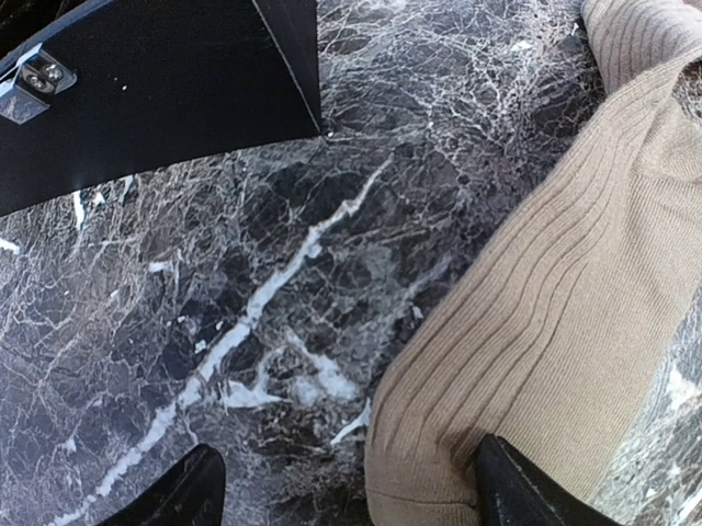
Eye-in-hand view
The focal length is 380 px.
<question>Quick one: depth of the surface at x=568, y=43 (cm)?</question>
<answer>The camera is 10.9 cm from the surface at x=568, y=43.</answer>
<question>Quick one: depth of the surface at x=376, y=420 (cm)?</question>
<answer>The camera is 9.9 cm from the surface at x=376, y=420.</answer>
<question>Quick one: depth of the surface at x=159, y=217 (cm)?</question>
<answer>The camera is 12.8 cm from the surface at x=159, y=217.</answer>
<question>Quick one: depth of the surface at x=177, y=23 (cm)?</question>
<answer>The camera is 6.3 cm from the surface at x=177, y=23.</answer>
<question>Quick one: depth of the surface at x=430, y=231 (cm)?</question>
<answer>The camera is 10.9 cm from the surface at x=430, y=231.</answer>
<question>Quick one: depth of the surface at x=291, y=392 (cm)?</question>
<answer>The camera is 10.9 cm from the surface at x=291, y=392.</answer>
